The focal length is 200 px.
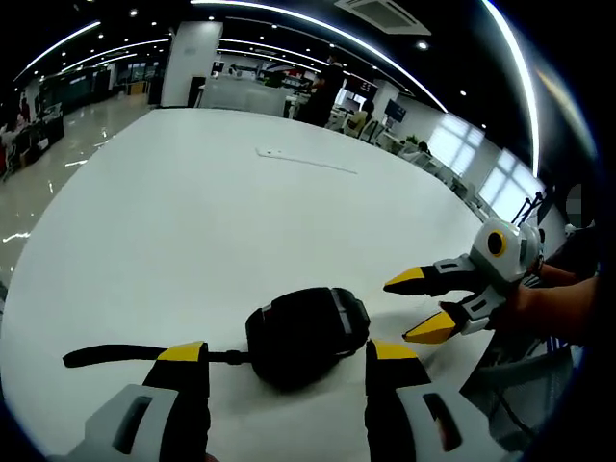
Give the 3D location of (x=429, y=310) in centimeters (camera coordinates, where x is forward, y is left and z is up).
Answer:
(25.3, -20.4, -10.3)

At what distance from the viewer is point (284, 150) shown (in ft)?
1.694

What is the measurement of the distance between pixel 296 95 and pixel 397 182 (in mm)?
3380

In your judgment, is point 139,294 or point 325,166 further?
point 325,166

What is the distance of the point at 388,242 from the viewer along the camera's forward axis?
0.347 m

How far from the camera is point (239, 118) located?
67.9 cm

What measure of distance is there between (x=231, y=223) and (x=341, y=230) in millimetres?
170

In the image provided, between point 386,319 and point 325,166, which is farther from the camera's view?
point 325,166

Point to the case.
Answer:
[308, 332]

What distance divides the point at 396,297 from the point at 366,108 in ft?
11.914

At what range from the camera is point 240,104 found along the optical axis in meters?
0.870

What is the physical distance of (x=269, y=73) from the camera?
13.109 feet

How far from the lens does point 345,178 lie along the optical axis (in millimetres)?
498

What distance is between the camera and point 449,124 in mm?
3792

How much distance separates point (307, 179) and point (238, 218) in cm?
20.8

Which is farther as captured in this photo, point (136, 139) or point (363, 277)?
point (136, 139)

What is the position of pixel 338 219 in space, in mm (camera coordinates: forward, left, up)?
(344, -71, 40)

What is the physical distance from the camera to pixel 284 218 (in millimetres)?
302
